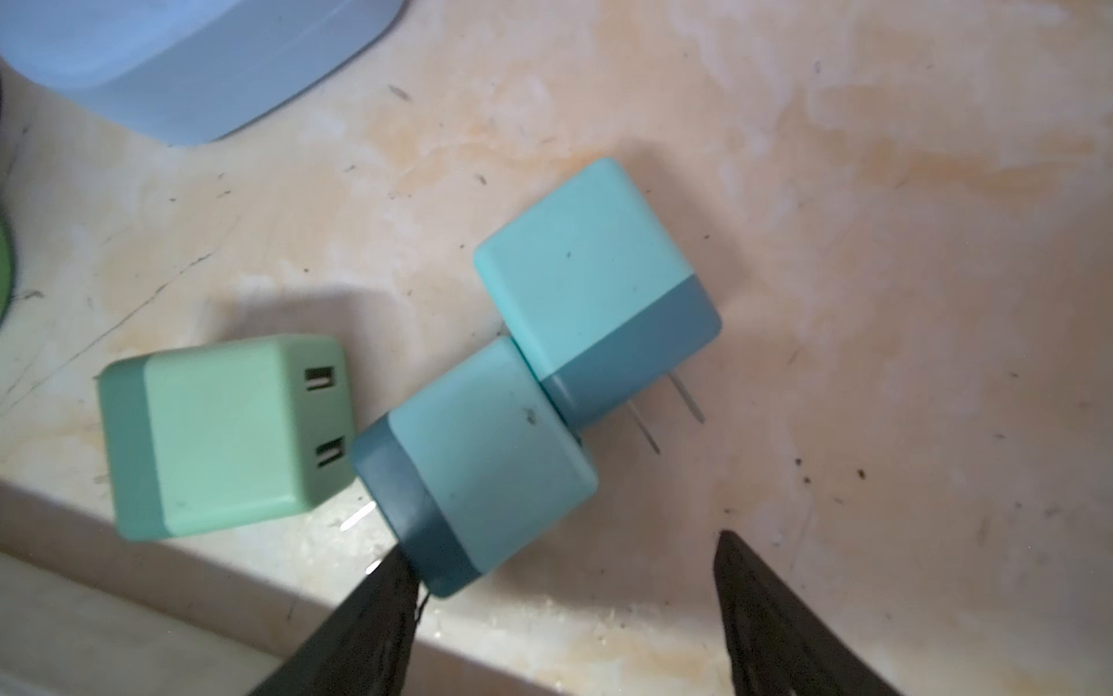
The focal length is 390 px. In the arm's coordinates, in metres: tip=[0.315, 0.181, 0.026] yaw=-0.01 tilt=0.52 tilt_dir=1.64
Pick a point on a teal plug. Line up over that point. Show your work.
Teal plug: pixel (597, 291)
Where the gripper would land: (561, 533)
Offset right in the image ~ 0.009 m
Offset up in the image ~ 0.059 m
Image right, in the arm's axes = (cos(yaw), sin(yaw)) = (cos(-0.01), sin(-0.01)) = (1.000, -0.010)
Image up, in the arm's axes = (-sin(yaw), cos(yaw)) = (0.010, 1.000)
Move = offset right * image right + offset up * image up = 0.009 * (1.000, -0.010) + 0.059 * (0.010, 1.000) = (0.010, 0.059) m
Goal = tip + move = (0.315, 0.181) + (0.010, 0.059) = (0.325, 0.240) m
Distance to move = sqrt(0.010**2 + 0.059**2) = 0.060 m
Lined up before the move (within 0.02 m)? 0.060 >= 0.02, so no
